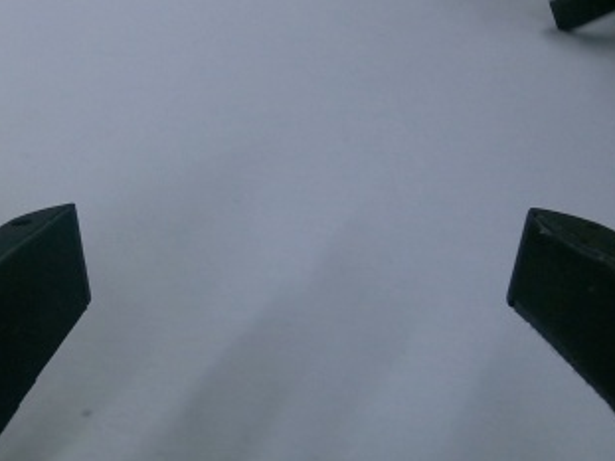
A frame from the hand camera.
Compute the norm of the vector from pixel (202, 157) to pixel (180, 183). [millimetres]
about 19mm
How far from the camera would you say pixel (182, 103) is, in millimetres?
about 228mm
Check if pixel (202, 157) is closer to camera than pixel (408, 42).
yes
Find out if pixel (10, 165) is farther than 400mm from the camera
no
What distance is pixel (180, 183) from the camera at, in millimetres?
about 198mm
